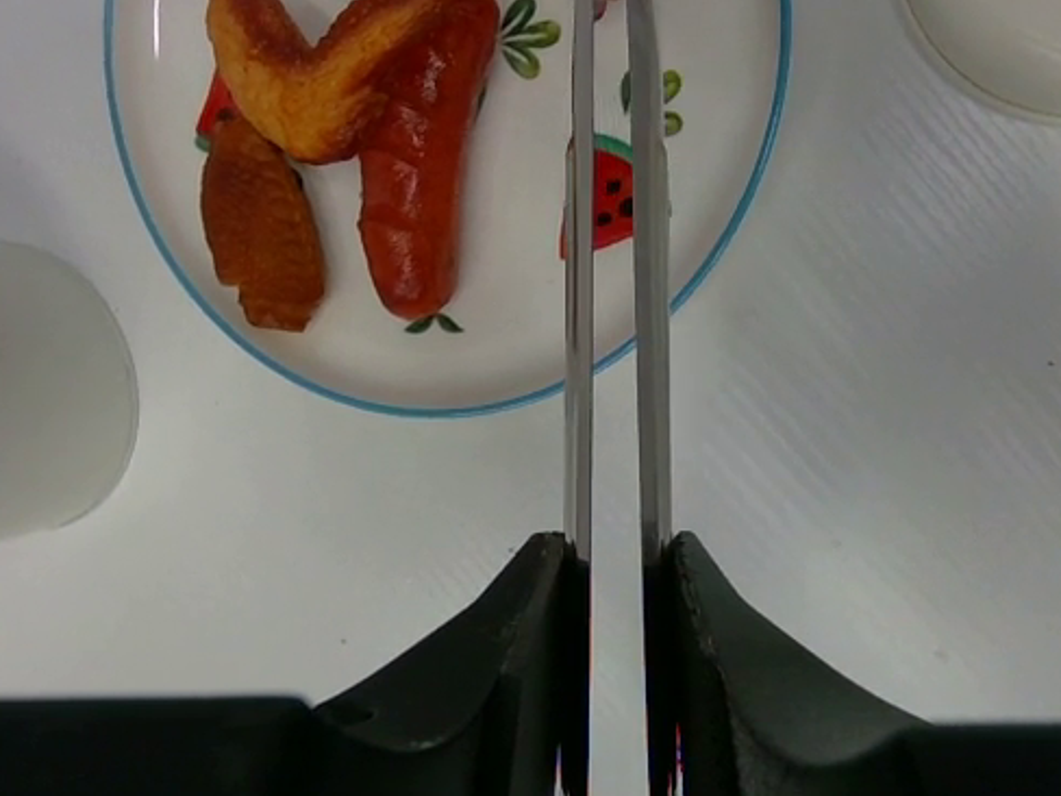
Prompt: Next: overall length of the food at (257,214).
A. 0.071 meters
B. 0.039 meters
C. 0.132 meters
Response: A.

Prompt: Find the true width of the food at (257,214).
A. 0.047 meters
B. 0.031 meters
C. 0.073 meters
Response: B.

Prompt: How far off is the food at (257,214) from whoever took this picture?
A. 0.171 meters
B. 0.254 meters
C. 0.115 meters
D. 0.378 meters
Response: B.

Prompt: Could you estimate how far the plate at (483,357) is from the camera?
A. 0.127 meters
B. 0.062 meters
C. 0.260 meters
D. 0.535 meters
Response: C.

